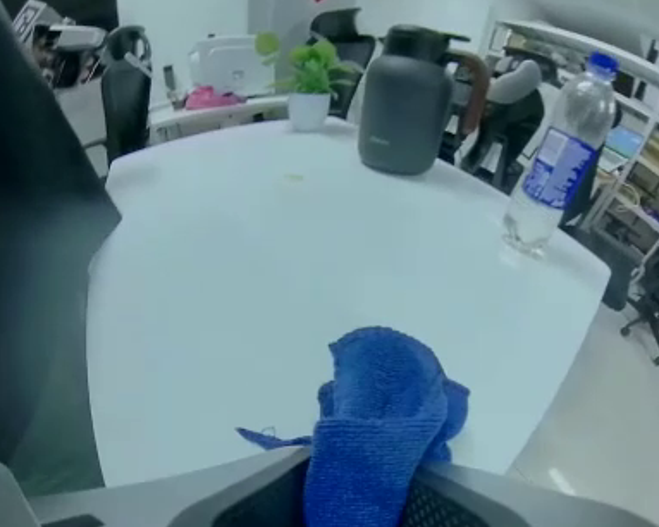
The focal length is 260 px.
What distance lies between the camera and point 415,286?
0.744 feet

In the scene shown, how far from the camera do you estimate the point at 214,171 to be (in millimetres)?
430

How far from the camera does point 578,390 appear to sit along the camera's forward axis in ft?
3.013

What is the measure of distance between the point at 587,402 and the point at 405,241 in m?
1.583

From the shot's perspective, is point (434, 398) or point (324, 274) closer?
point (434, 398)

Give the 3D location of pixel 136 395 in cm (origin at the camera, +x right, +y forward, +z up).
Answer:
(-13.5, 14.3, -8.1)

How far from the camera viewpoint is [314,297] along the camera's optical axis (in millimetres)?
214

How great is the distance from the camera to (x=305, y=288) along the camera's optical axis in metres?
0.222

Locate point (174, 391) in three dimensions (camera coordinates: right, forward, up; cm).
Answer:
(-10.5, 14.7, -7.9)

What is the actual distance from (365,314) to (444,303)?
7.4 cm

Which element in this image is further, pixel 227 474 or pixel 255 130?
pixel 255 130

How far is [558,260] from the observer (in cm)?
28.1

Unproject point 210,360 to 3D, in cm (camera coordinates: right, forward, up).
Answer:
(-8.4, 16.7, -6.4)

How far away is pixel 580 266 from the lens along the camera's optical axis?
279 millimetres

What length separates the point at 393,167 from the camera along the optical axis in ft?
1.370

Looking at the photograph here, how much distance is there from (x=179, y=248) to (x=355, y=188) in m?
0.241

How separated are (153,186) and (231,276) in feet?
0.957

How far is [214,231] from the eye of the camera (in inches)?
11.39

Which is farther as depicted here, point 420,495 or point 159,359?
point 159,359

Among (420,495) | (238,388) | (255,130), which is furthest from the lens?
(255,130)

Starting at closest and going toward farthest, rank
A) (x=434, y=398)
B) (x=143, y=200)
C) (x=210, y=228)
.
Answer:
(x=434, y=398) < (x=210, y=228) < (x=143, y=200)

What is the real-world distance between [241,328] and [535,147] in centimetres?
155.2

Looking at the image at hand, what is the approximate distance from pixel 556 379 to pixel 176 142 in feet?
2.676
